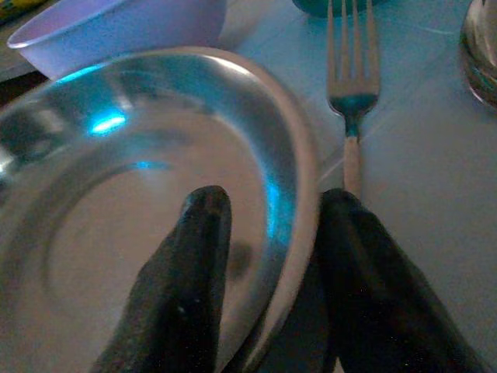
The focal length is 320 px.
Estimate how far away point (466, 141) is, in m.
0.108
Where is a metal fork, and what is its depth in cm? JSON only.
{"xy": [352, 87], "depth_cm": 14.3}
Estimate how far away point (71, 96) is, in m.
0.171
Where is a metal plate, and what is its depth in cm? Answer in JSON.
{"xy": [106, 148], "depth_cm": 17.3}
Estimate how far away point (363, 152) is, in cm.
12.0
